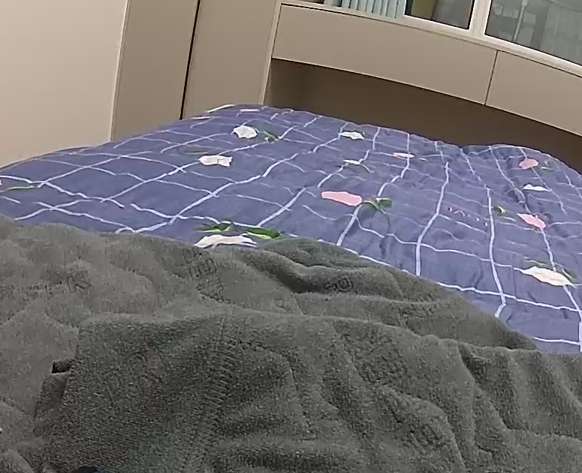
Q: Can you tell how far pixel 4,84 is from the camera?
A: In camera coordinates, pixel 4,84 has a depth of 1.36 metres.
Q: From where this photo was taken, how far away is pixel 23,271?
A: Pixel 23,271 appears at a camera distance of 0.24 metres.
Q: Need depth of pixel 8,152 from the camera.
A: The distance between the lens and pixel 8,152 is 1.45 metres.
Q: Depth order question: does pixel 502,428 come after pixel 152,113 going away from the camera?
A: nope
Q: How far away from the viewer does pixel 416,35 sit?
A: Pixel 416,35 has a depth from the camera of 1.65 metres.
